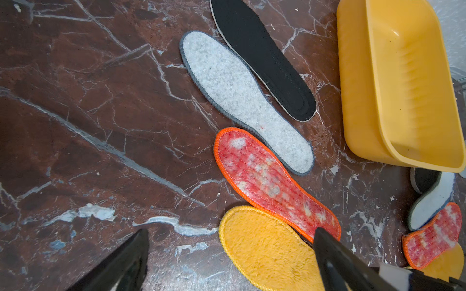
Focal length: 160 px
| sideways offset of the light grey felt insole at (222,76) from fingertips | 0.5 inches to the left |
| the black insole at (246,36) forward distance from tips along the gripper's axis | 9.4 inches |
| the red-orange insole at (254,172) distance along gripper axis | 4.8 inches |
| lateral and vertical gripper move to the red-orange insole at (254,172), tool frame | 1.2 inches to the right; 1.8 inches down |
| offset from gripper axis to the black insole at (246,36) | 0.9 inches to the right; 4.5 inches up |
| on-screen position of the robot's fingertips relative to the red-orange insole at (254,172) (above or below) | below |
